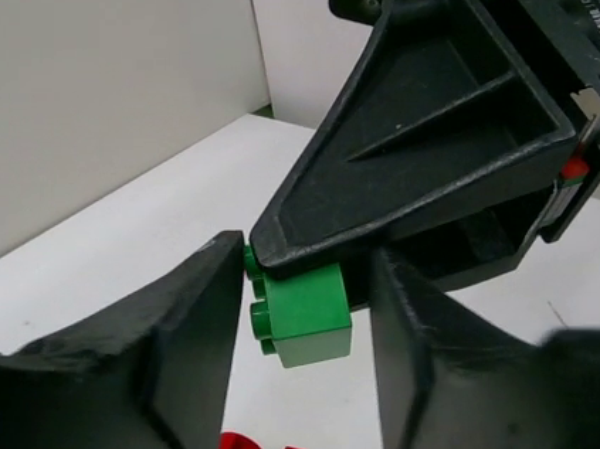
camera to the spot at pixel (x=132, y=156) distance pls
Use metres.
Roughly 0.855 metres

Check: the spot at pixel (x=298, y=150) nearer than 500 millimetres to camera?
No

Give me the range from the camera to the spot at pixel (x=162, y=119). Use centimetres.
Roughly 87.6 centimetres

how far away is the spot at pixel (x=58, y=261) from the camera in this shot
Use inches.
Roughly 28.2 inches

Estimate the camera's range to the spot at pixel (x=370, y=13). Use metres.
Roughly 0.247 metres

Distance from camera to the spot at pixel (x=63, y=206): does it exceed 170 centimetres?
No

